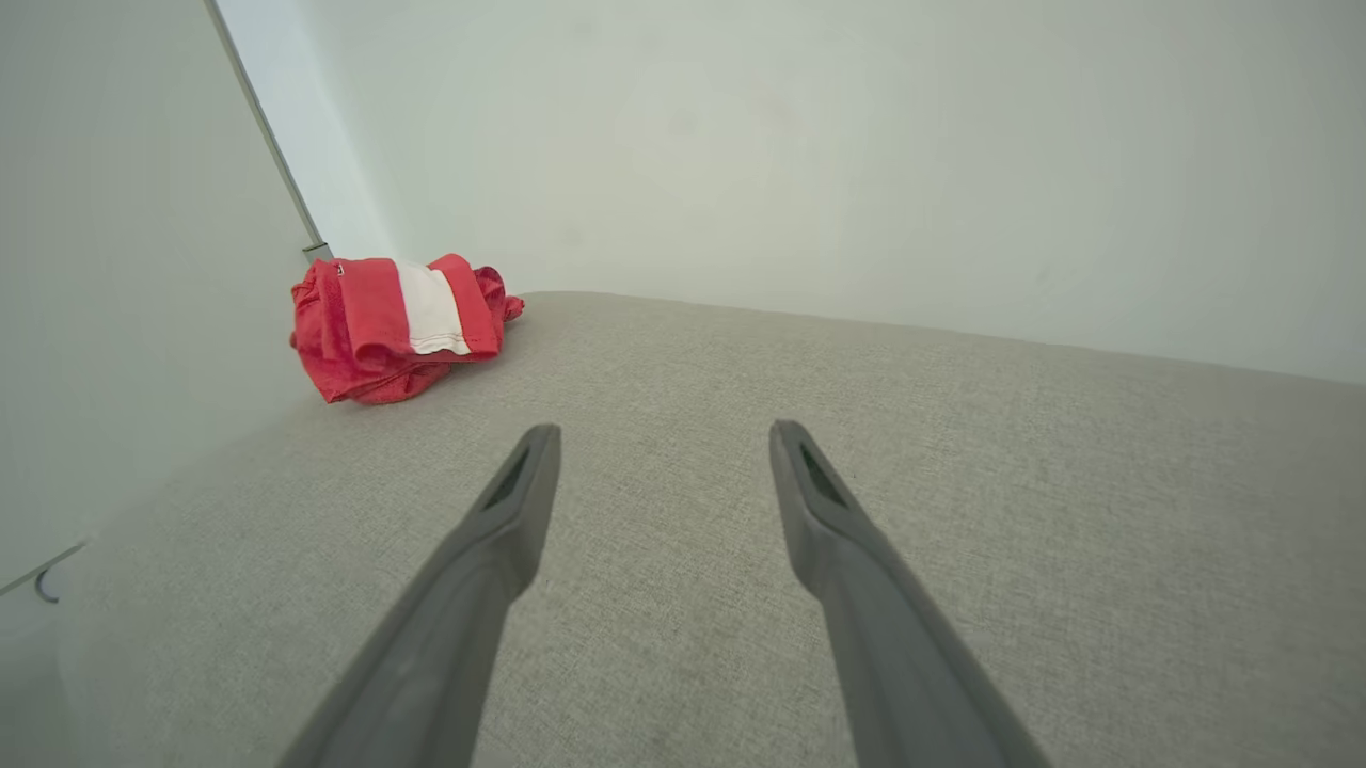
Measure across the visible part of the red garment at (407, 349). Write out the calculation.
Real span ≈ 11.2 cm
Opposite edges: (404, 262), (410, 397)
Span in pixels = sqrt((410 - 404)^2 + (397 - 262)^2) = 135 px
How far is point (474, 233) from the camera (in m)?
0.921
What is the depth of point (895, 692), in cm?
6.2
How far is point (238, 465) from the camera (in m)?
0.389
